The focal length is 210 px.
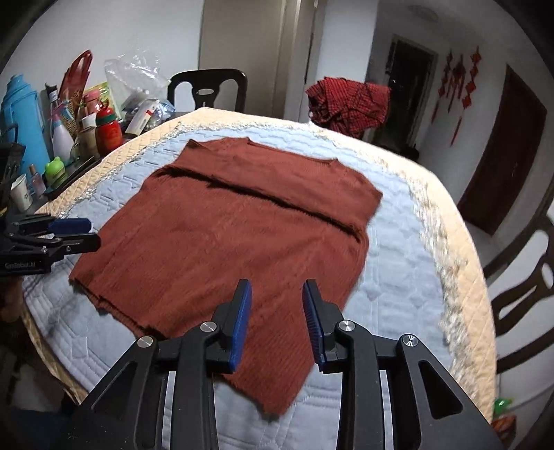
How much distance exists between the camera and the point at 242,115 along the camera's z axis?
644 millimetres

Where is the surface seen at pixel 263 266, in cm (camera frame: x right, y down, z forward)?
(-1.1, 3.2, 20.4)

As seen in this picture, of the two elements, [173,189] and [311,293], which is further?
[173,189]

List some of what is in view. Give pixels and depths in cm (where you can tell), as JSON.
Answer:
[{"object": "red checked garment", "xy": [350, 104], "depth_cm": 93.4}, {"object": "rust-brown knitted sweater", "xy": [225, 235], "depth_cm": 22.8}, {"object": "light-blue quilted table cover", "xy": [398, 270], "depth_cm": 22.8}, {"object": "blue flask", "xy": [24, 121]}]

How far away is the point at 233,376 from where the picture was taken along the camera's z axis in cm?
13.1

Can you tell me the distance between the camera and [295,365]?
0.141m

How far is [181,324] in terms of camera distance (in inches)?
5.88

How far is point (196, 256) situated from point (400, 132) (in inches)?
146.27

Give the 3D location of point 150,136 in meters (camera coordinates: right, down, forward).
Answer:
(-0.347, -0.267, 0.475)

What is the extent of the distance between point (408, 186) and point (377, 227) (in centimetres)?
20.7

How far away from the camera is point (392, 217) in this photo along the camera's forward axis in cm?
30.7

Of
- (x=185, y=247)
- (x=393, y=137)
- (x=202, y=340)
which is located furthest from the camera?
(x=393, y=137)

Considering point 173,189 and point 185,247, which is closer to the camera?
point 185,247

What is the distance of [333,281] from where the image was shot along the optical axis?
0.653ft

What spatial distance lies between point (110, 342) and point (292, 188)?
291 mm

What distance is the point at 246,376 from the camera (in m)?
0.132

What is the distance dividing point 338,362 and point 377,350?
1.6 centimetres

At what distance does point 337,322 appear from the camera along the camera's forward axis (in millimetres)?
78
